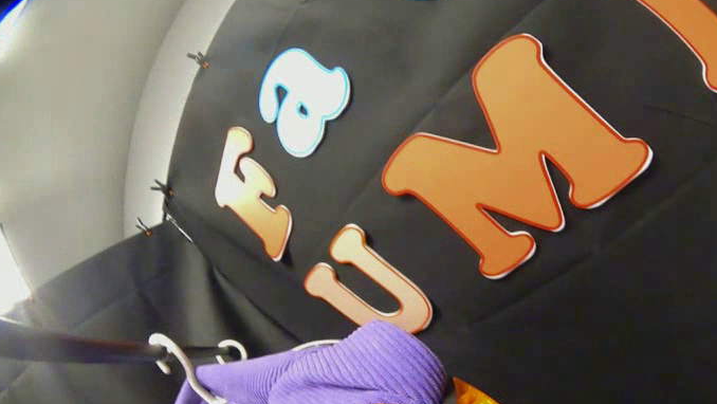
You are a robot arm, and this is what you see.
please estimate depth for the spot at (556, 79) Around 396 millimetres.
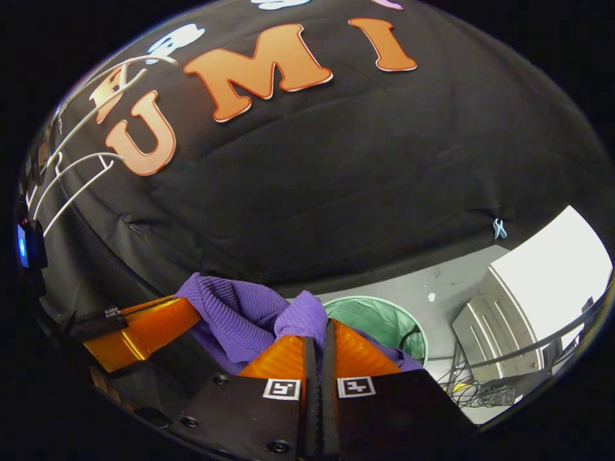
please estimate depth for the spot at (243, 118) Around 467 millimetres.
